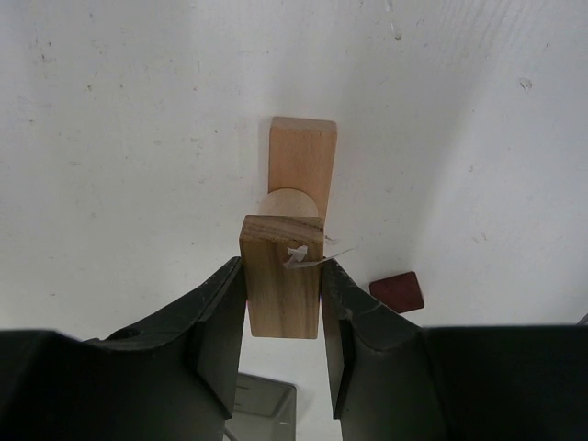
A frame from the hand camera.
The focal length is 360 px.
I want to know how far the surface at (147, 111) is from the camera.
The camera is 167 mm from the surface at (147, 111).
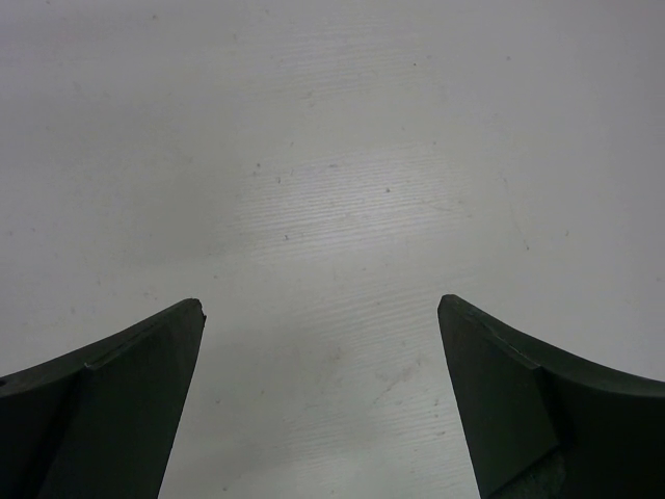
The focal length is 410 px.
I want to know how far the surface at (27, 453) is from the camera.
The camera is 65 mm from the surface at (27, 453).
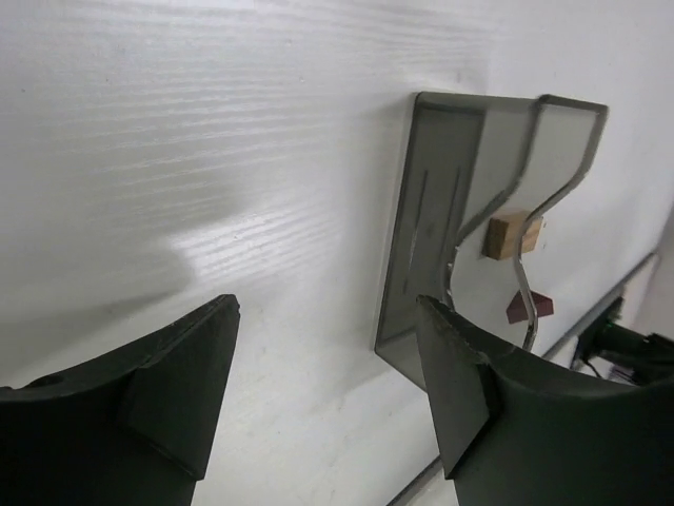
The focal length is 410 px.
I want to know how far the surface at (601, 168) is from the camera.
The camera is 427 mm from the surface at (601, 168).
